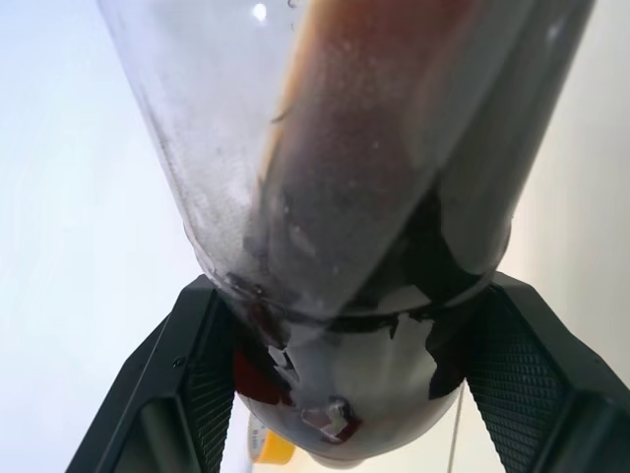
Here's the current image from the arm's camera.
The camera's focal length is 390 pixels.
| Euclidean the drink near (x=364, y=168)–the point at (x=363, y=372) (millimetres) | 36 |
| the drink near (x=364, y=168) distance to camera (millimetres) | 63 |
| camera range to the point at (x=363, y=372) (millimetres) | 69 |
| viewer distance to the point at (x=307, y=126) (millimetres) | 61 |
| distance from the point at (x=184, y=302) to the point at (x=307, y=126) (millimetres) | 40 |
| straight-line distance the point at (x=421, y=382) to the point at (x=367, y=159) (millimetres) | 44 |
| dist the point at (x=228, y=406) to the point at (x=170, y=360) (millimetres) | 21 |
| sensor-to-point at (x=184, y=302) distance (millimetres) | 74 |
